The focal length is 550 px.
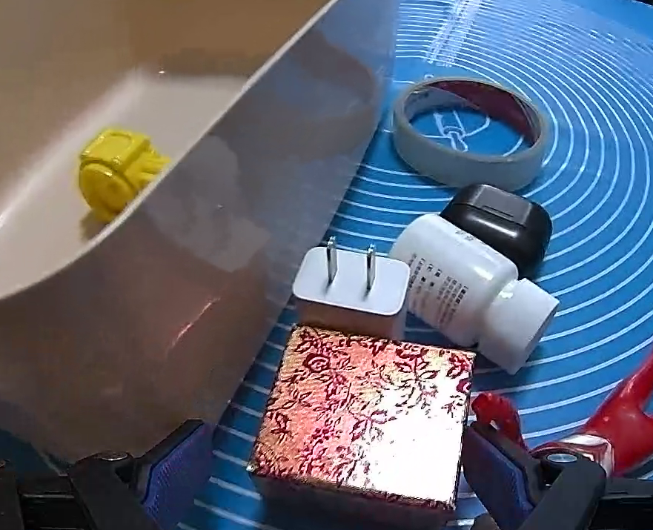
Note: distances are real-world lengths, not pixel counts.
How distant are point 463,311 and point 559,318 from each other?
5.8 cm

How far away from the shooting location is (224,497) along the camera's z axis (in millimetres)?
171

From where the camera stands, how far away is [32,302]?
0.280 feet

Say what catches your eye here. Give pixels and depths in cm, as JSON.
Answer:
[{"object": "red foil gift box", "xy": [368, 422], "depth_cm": 15.0}, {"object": "charger plug", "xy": [353, 288], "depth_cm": 17.3}]

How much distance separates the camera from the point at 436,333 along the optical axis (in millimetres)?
208

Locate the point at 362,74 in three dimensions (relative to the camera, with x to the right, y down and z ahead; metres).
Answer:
(0.014, -0.078, 0.217)

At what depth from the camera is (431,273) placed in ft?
0.621

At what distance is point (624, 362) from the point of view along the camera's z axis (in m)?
0.198

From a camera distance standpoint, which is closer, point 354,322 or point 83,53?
point 354,322

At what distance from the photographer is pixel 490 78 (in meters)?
0.348

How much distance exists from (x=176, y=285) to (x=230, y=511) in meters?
0.089

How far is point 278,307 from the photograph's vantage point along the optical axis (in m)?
0.203

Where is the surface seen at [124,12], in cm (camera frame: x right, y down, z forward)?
(-13.3, -16.8, 32.3)

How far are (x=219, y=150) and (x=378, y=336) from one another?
0.266 ft

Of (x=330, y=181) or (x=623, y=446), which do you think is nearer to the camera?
(x=623, y=446)

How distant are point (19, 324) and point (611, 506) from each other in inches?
4.23

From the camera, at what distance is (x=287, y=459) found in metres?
0.144

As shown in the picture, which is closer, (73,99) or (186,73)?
(73,99)
